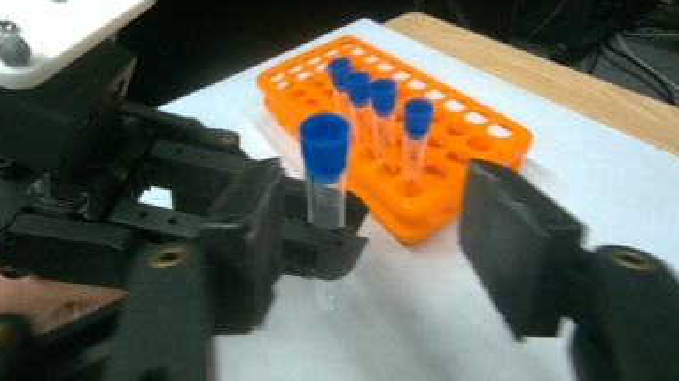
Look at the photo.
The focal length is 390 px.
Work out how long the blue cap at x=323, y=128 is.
About 2.2 cm.
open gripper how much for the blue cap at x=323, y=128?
About 1.3 cm.
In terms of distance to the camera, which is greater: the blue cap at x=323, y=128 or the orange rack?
The orange rack.
